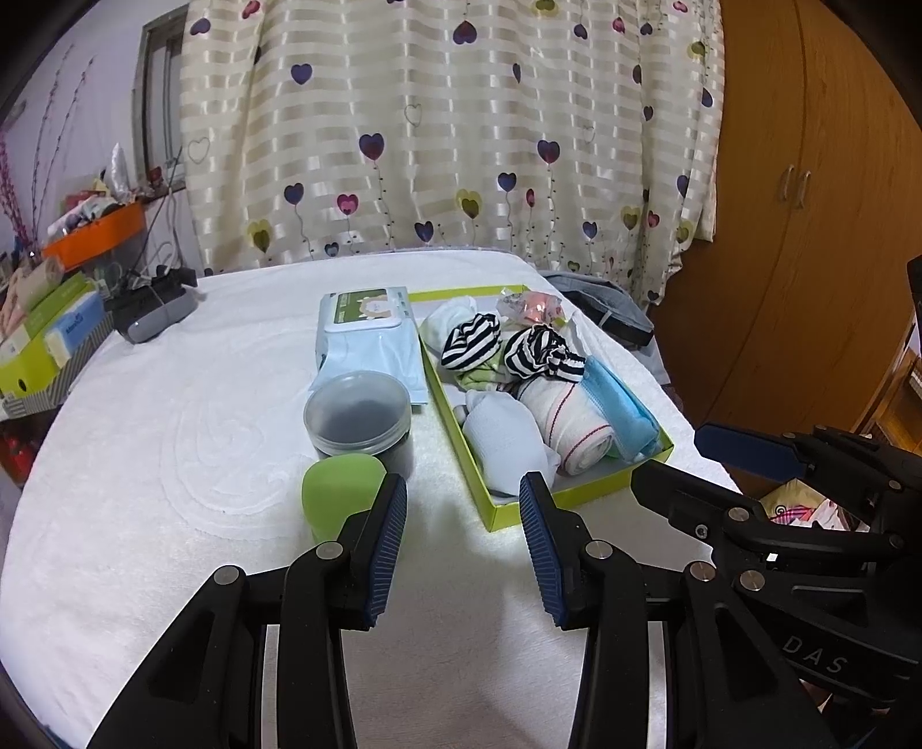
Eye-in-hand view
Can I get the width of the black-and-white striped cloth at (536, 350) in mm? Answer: 55 mm.
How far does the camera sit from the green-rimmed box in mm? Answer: 215 mm.
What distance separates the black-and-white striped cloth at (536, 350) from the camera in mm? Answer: 260 mm.
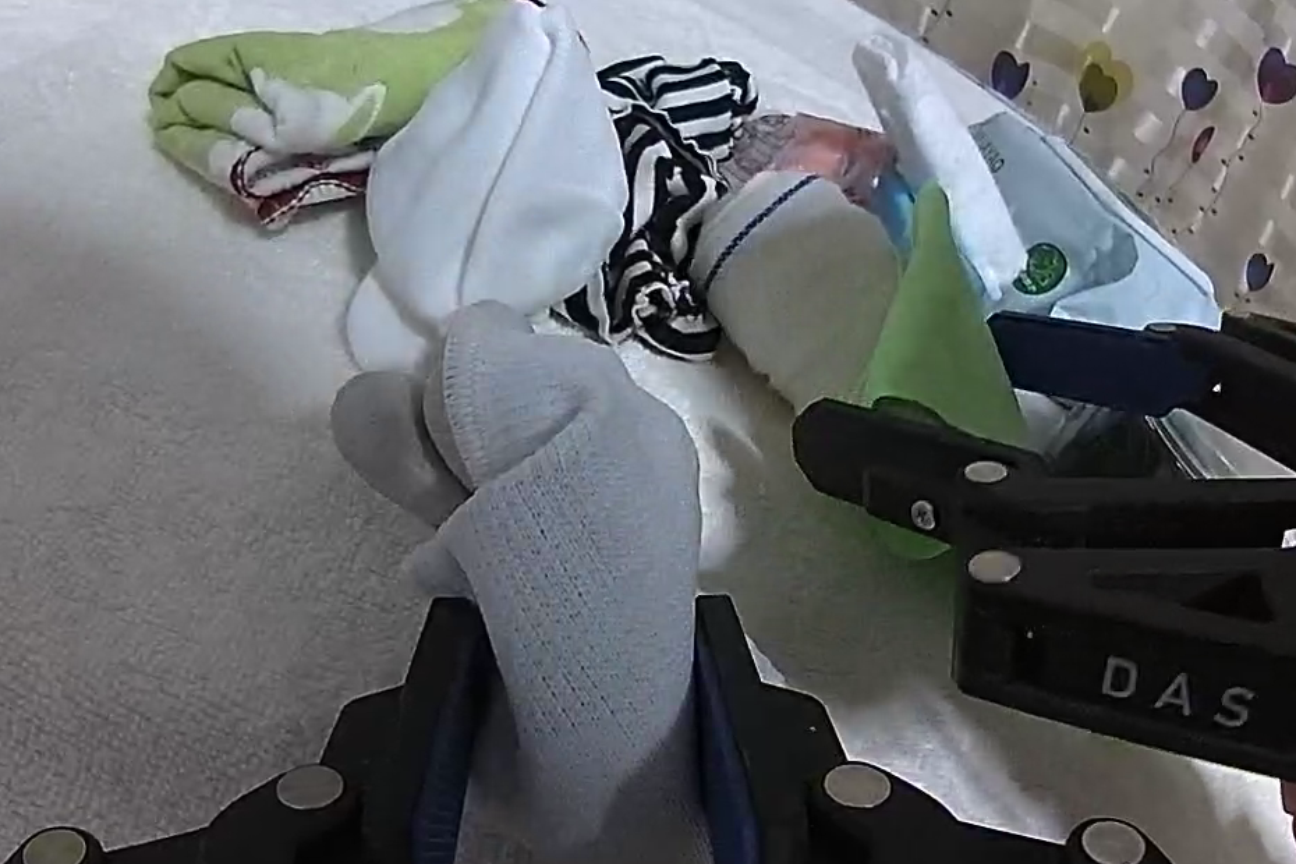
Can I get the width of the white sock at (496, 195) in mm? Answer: 48 mm.
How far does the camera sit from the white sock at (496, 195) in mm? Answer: 152 mm.
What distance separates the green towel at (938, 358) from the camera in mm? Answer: 168 mm.
